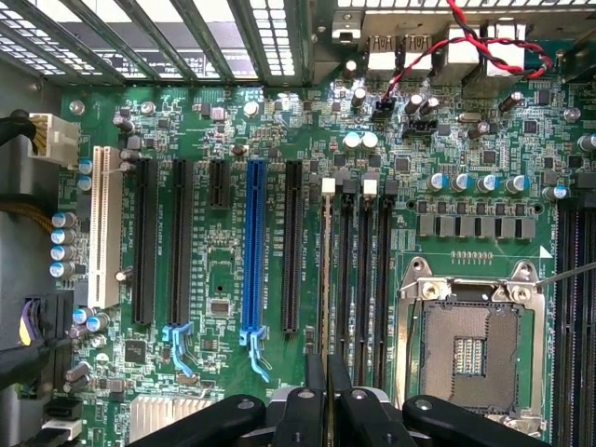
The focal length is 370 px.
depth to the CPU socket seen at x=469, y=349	195 mm
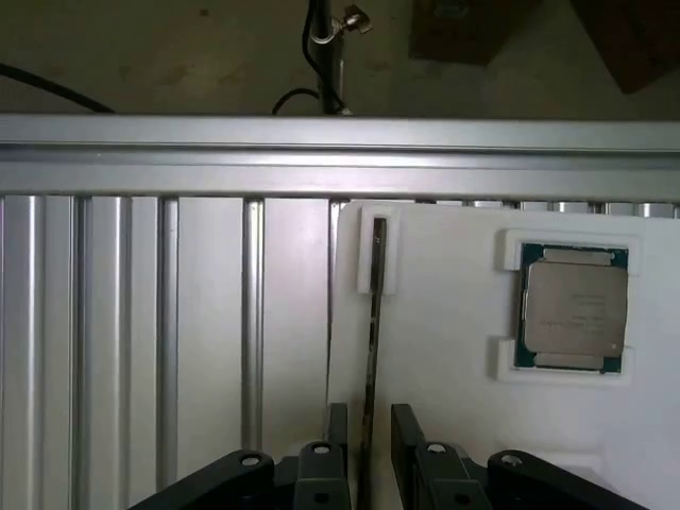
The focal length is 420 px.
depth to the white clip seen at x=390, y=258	169 mm
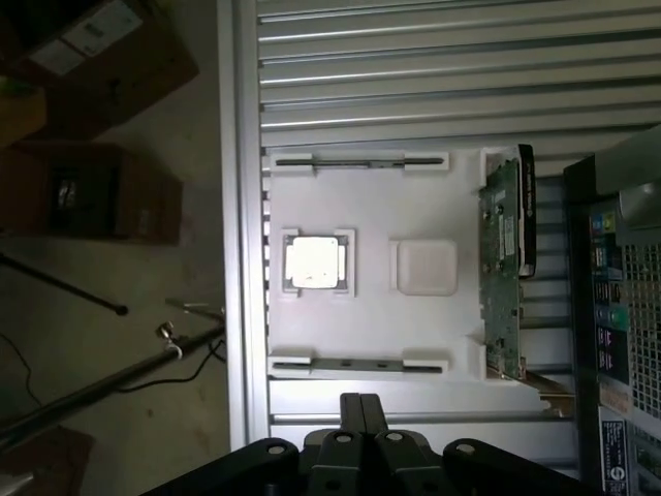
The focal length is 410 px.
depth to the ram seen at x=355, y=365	333 mm
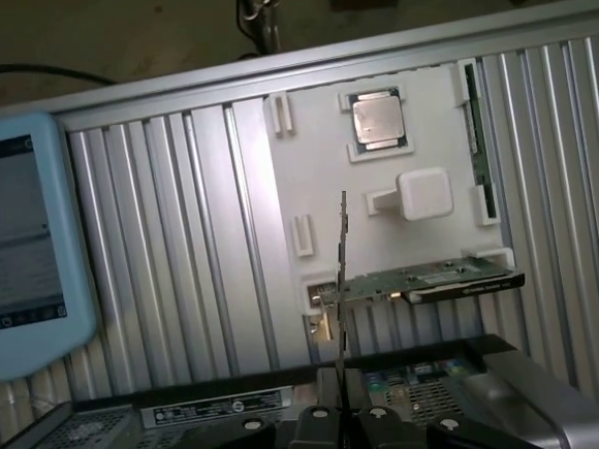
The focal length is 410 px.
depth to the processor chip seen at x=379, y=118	359 mm
